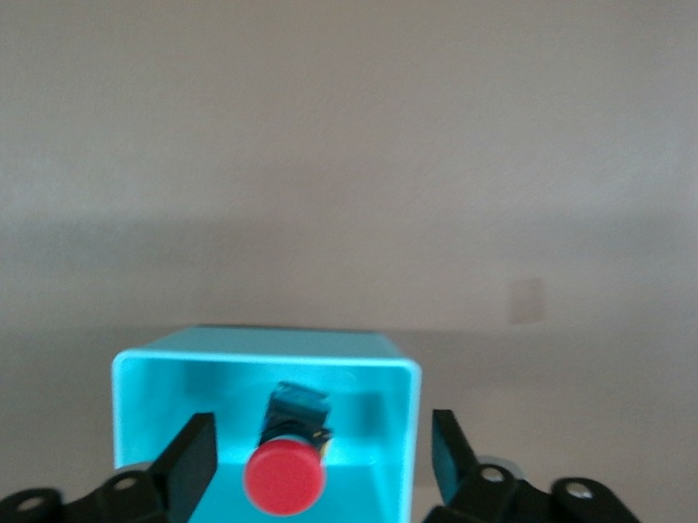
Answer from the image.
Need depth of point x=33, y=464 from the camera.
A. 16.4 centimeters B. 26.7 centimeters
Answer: B. 26.7 centimeters
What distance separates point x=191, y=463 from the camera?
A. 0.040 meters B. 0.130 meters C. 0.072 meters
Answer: B. 0.130 meters
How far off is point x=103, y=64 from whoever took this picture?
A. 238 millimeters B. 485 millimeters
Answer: A. 238 millimeters
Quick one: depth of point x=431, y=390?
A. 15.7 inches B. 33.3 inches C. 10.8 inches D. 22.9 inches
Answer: C. 10.8 inches
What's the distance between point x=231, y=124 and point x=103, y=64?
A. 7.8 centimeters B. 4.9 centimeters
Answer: A. 7.8 centimeters
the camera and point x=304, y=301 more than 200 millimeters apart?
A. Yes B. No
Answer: A. Yes
